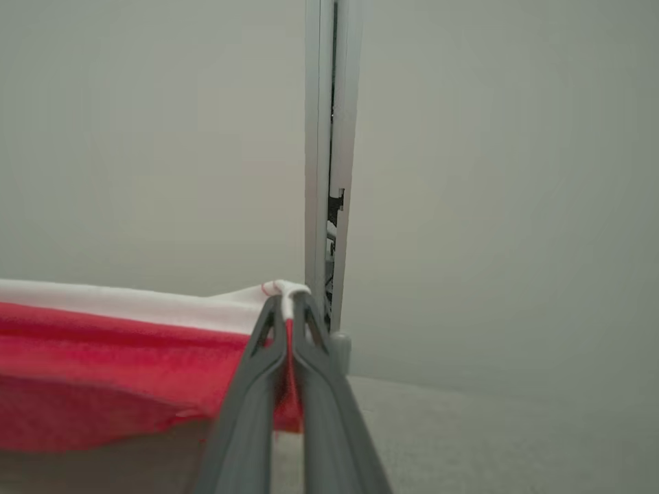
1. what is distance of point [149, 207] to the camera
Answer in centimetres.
57.4 cm
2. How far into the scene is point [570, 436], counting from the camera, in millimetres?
283 mm
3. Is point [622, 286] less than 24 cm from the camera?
no
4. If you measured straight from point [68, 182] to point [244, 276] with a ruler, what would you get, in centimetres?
36.8 cm
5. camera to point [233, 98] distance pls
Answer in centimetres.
50.2 cm
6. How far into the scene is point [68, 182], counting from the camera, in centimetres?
57.2 cm
